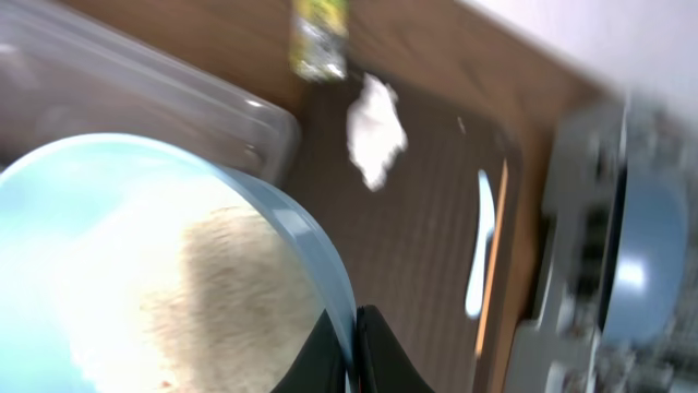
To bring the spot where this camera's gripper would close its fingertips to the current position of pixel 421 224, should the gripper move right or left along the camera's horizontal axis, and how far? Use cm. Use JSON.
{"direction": "right", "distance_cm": 8.5}

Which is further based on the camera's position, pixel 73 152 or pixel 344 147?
pixel 344 147

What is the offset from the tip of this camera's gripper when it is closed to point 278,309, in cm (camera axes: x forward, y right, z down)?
(2.9, -2.5, 0.6)

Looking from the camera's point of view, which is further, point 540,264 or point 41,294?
point 540,264

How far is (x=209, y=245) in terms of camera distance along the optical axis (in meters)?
0.131

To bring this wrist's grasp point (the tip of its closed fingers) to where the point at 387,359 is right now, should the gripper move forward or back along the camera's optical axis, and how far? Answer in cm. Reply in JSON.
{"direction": "back", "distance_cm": 3.1}

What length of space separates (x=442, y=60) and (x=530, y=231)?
10.26 inches

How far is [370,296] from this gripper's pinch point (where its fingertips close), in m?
0.305

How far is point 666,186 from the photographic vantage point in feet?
1.194

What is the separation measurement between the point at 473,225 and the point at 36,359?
1.374ft

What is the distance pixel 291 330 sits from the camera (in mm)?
122

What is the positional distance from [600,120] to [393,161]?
275mm

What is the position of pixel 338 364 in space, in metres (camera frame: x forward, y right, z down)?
(0.064, -0.002, 0.030)

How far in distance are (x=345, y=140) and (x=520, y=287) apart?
0.947ft

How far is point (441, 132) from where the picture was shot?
46.1 cm

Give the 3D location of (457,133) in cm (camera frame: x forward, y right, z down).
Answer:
(46.8, 14.0, -8.4)

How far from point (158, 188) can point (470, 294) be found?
38.4 centimetres

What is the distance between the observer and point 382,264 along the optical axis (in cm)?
40.1

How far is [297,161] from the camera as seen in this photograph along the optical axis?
0.393m

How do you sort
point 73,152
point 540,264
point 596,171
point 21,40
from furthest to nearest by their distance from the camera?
1. point 540,264
2. point 596,171
3. point 21,40
4. point 73,152

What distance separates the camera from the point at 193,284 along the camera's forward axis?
0.432 ft

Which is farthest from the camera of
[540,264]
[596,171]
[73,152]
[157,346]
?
[540,264]

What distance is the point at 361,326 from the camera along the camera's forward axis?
0.080 metres

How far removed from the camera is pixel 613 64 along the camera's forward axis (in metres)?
0.530

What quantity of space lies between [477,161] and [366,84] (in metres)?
0.175

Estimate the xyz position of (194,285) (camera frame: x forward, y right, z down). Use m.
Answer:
(0.132, -0.059, 0.033)
